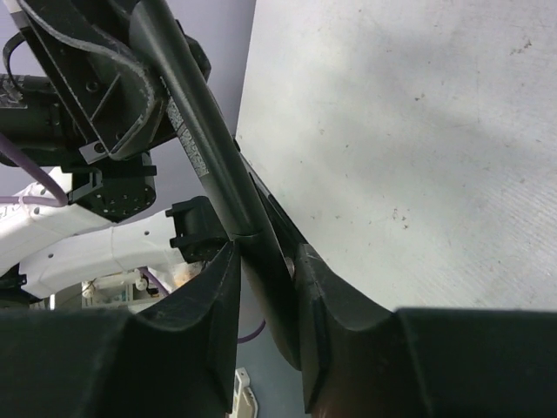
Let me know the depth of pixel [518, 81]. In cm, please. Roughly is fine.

21 cm.

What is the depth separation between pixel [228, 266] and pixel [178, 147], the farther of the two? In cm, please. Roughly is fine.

62 cm.

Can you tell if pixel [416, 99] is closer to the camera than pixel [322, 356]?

No.

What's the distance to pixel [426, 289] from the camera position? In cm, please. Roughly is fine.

28 cm.

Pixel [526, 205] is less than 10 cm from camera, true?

No.

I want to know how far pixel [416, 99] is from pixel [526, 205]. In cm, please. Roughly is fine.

12 cm.

